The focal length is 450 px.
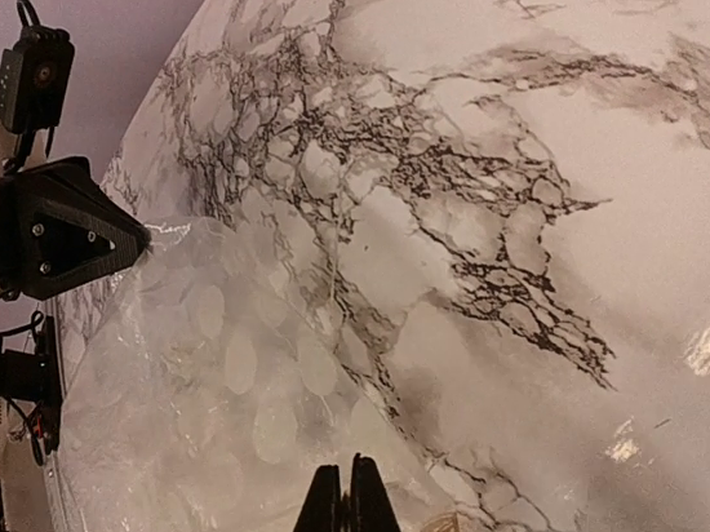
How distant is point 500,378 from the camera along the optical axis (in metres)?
0.138

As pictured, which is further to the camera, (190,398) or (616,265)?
(190,398)

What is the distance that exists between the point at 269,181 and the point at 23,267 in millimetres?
147

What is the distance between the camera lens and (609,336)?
0.387 ft

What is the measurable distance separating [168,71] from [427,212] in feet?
1.366

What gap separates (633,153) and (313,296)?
0.144 metres

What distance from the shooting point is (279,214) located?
0.766 feet

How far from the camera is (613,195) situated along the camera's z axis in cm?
12.7

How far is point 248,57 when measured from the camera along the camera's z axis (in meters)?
0.316

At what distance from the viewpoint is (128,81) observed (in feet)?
1.698

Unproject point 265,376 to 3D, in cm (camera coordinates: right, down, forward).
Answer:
(-4.1, 5.1, 20.0)

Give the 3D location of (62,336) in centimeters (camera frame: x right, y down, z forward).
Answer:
(-36.3, 9.0, 46.8)

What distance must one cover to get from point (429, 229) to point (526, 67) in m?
0.077

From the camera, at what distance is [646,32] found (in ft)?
0.415

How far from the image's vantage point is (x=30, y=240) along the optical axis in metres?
0.184

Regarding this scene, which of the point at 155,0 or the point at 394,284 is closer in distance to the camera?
the point at 394,284

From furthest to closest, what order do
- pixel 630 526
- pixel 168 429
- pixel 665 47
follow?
1. pixel 168 429
2. pixel 665 47
3. pixel 630 526

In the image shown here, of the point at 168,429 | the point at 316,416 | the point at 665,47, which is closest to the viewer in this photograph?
the point at 665,47

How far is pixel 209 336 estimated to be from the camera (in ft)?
0.747

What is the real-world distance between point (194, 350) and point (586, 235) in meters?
0.197

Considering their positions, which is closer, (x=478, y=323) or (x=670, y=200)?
(x=670, y=200)

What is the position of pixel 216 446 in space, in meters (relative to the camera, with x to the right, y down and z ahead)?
(-0.068, 0.089, 0.201)

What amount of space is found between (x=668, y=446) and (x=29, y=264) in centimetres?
27.9
